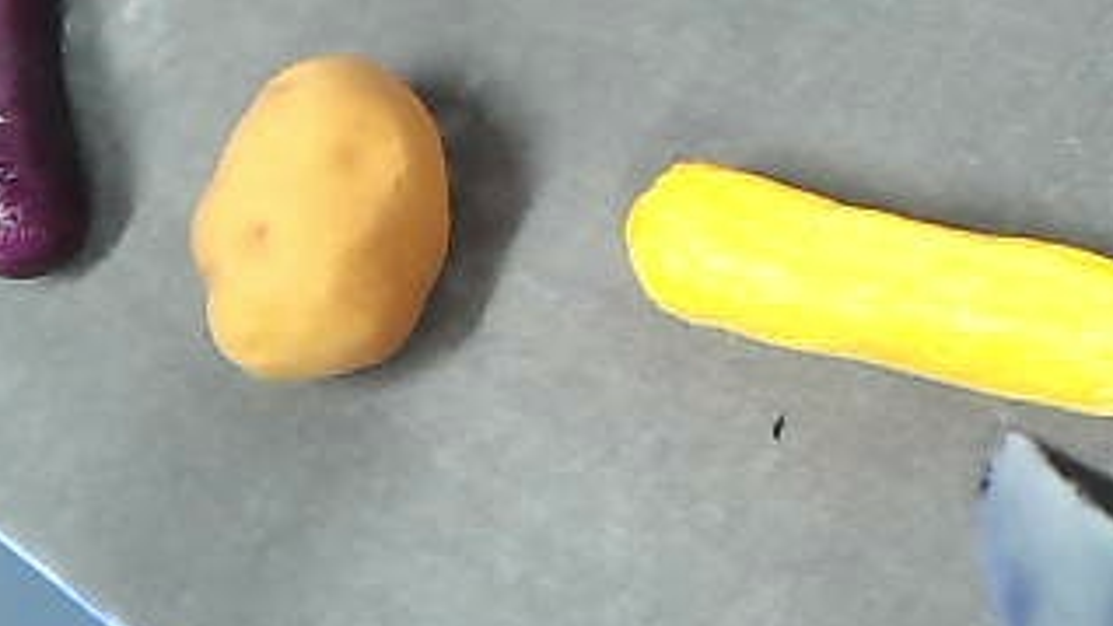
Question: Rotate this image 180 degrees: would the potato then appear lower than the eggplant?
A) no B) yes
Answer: A

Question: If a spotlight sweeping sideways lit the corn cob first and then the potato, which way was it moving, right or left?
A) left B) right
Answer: A

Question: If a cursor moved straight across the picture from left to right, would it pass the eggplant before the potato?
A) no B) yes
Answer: B

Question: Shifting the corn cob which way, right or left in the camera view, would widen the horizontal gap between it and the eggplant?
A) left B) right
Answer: B

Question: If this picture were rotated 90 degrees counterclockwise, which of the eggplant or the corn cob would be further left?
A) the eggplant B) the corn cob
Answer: A

